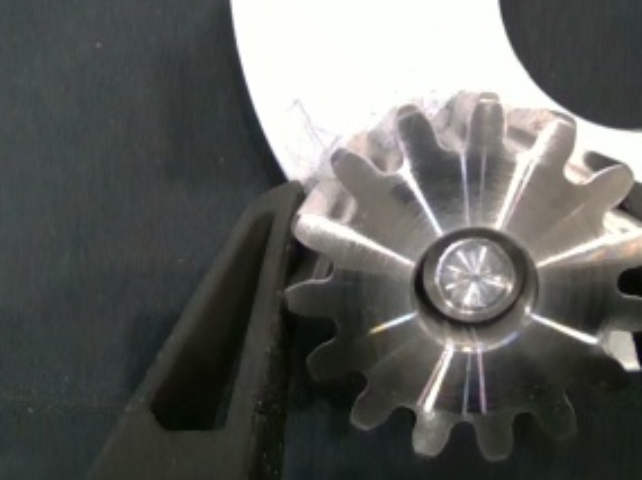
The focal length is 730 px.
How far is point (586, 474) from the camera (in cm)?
14.6
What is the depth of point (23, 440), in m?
0.146
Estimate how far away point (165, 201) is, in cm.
13.6
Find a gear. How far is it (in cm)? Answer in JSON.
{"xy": [474, 235], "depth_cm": 9.4}
